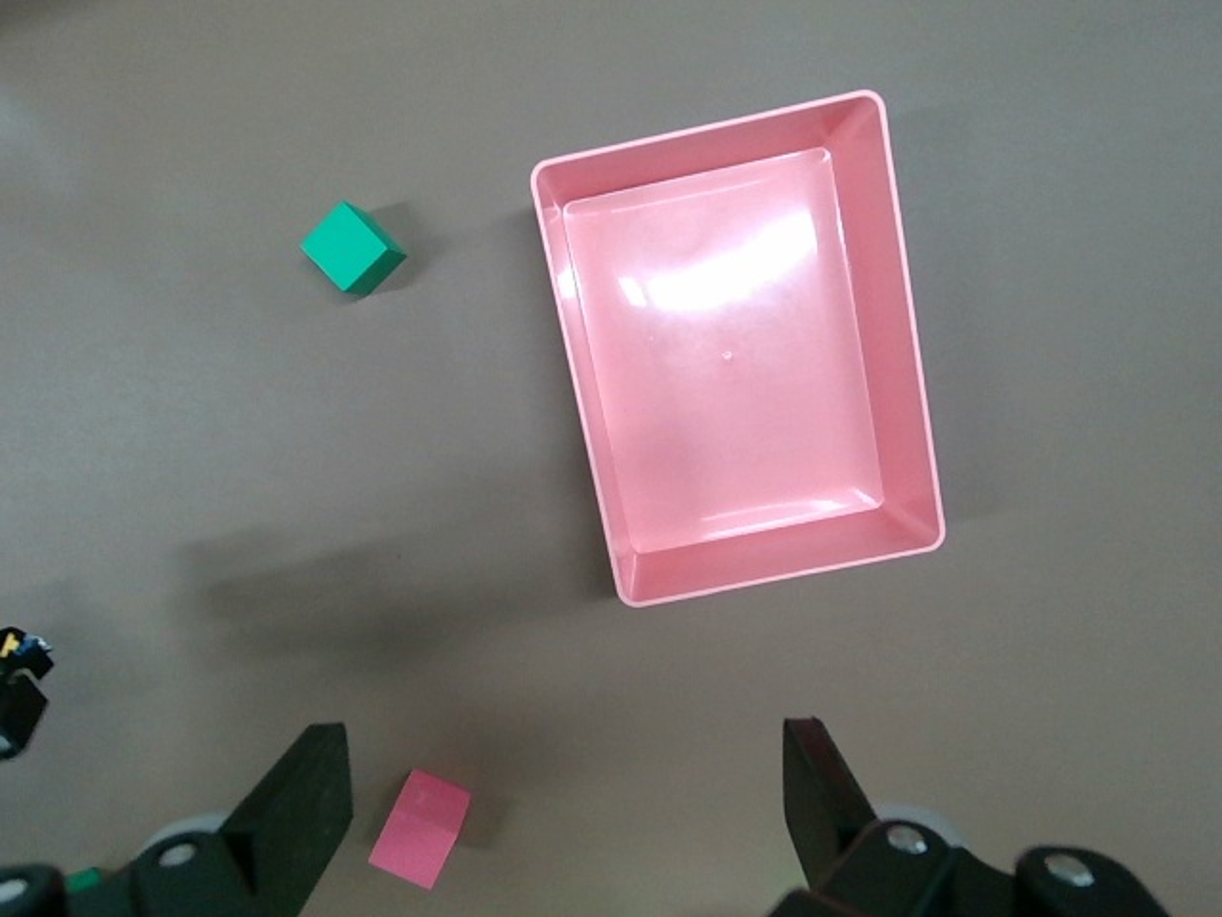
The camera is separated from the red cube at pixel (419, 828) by 63.0 cm.
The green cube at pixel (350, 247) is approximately 6.3 cm in width.
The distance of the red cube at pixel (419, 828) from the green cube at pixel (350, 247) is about 48.4 cm.
